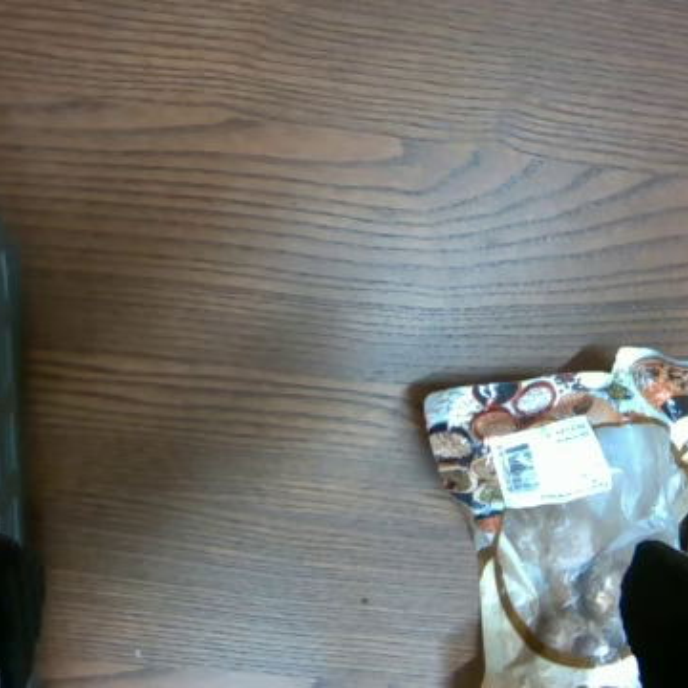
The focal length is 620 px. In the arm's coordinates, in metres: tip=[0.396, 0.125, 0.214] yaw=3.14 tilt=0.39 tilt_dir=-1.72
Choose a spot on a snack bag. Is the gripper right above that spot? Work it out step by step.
Snack bag: at (576, 451)
Spot straight below the gripper: (300, 383)
Gap right in the picture ≈ 0.128 m
Gap up in the picture ≈ -0.027 m
Picture right, in the arm's axes = (cos(yaw), sin(yaw)) = (cos(3.14), sin(3.14)) = (-1.000, 0.002)
Picture up, in the arm's axes = (-sin(yaw), cos(yaw)) = (-0.002, -1.000)
Move = gap right × picture right + gap up × picture up = 0.128 × (-1.000, 0.002) + (-0.027) × (-0.002, -1.000) = (-0.128, 0.027) m
Goal = tip + move = (0.396, 0.125) + (-0.128, 0.027) = (0.268, 0.152) m
Length of the move = √((-0.128)² + 0.027²) = 0.131 m
Lined up (within 0.02 m)? 0.131 ≥ 0.02, so no
